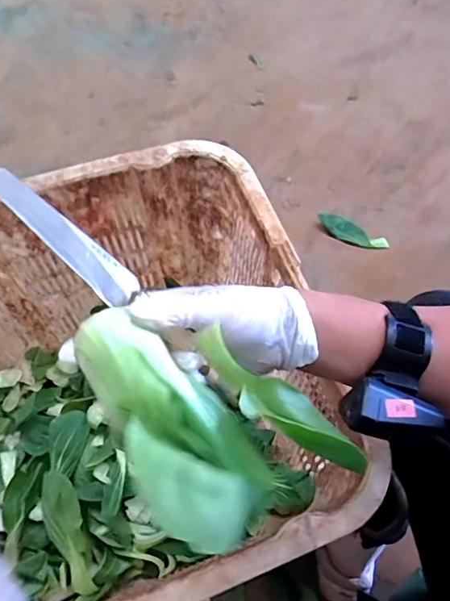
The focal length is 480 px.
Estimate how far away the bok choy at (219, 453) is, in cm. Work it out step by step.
Endpoints: (99, 310), (242, 542)
Real size ≈ 16.2 cm
Size in the image = √((242 − 99)² + (542 − 310)²) = 273 px
Depth = focal length × real size / size in the image = 480 × 16.2 / 273 = 28.5 cm
